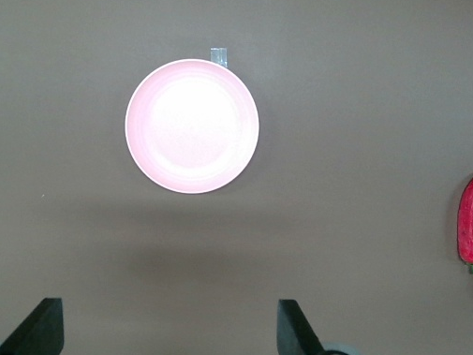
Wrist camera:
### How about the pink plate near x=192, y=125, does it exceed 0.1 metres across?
yes

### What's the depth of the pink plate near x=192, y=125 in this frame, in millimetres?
I'd say 557 millimetres.

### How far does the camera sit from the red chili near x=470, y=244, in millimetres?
The red chili near x=470, y=244 sits about 556 millimetres away.

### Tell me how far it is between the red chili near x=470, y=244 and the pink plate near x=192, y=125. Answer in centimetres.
About 47 centimetres, straight-line.

